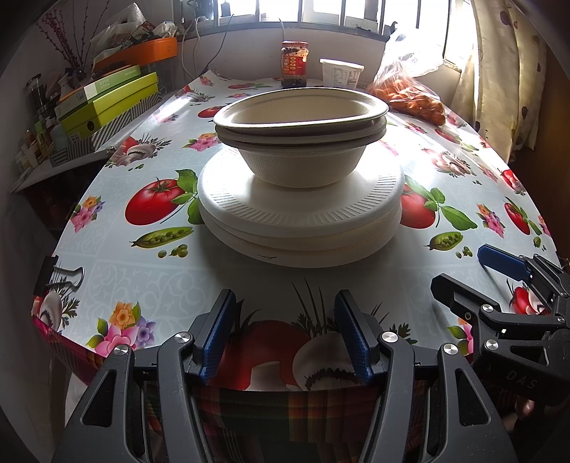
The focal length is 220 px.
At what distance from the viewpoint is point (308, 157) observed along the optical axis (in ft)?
0.402

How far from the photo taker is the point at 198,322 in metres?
0.090

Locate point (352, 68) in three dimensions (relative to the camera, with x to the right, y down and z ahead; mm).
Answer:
(172, -427, 403)

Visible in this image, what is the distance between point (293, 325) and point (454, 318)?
0.380 feet

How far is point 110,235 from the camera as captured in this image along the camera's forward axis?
0.159 metres

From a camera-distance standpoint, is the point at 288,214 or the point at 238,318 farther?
the point at 288,214

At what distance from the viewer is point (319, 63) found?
0.549 metres

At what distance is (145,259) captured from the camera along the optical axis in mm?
144

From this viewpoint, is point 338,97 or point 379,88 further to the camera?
point 379,88

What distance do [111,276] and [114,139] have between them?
384 mm

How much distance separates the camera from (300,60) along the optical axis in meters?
0.396

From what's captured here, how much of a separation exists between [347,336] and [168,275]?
4.74 inches

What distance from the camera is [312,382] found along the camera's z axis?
3.64 inches

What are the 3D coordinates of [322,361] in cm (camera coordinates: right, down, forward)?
(2.1, 6.5, 10.2)

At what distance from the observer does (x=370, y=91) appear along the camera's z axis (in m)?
0.439

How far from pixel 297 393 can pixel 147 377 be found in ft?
0.238

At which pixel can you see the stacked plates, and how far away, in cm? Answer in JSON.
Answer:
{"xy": [299, 221], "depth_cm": 13.0}

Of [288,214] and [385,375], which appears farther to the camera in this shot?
[288,214]
